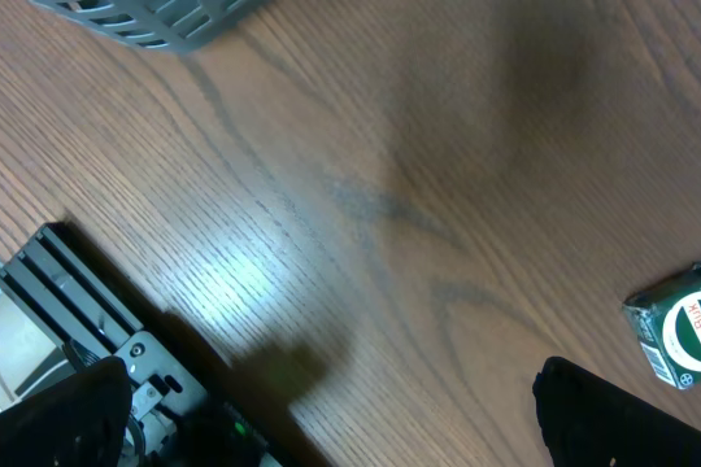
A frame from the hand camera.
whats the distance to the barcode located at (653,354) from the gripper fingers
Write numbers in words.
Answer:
Thirty-one centimetres
